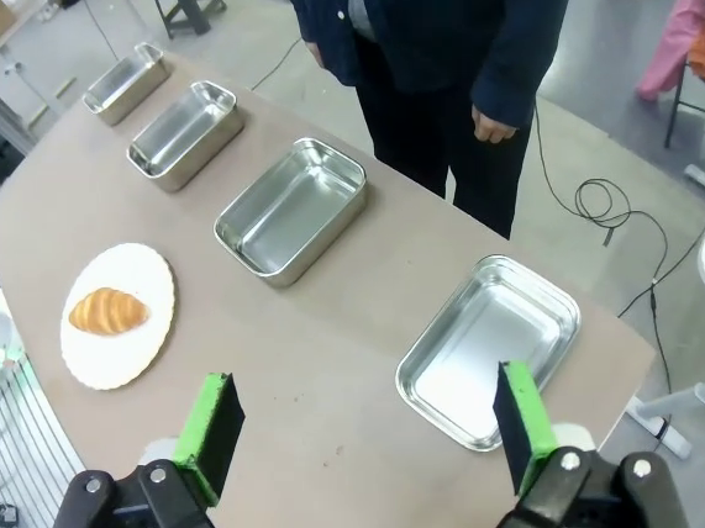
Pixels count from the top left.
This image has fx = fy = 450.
Need depth of the surface at (336, 40) from the camera.
621 mm
What is the depth value of the surface at (257, 160)?
637 mm
If you measured straight from the surface at (209, 270) to the surface at (463, 238) with a ruler, what would you get?
331 mm
Is the gap between the camera and the surface at (540, 278) smaller than 1100 mm? Write 1 for yes and 0 for no.
1
Tell me the distance from the camera to the surface at (209, 270).
583 mm
